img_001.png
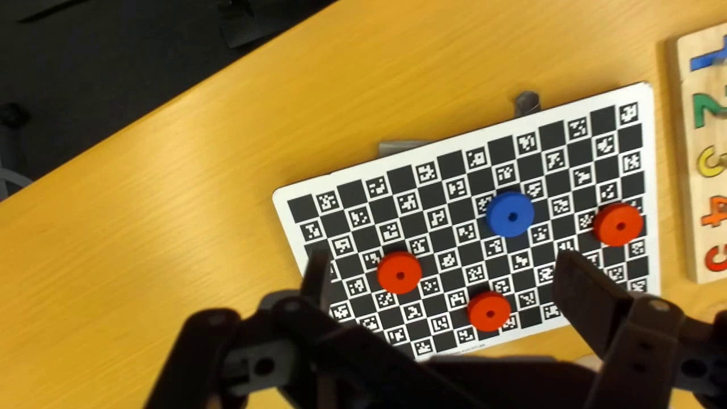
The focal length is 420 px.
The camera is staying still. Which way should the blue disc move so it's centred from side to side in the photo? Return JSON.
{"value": "left"}
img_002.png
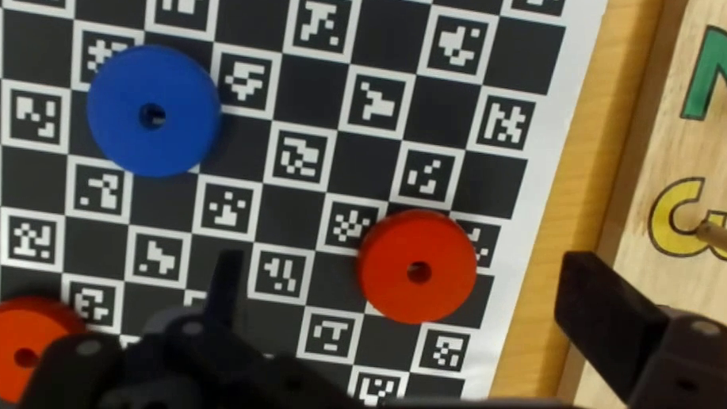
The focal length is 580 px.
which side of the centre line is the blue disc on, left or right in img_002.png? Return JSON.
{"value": "left"}
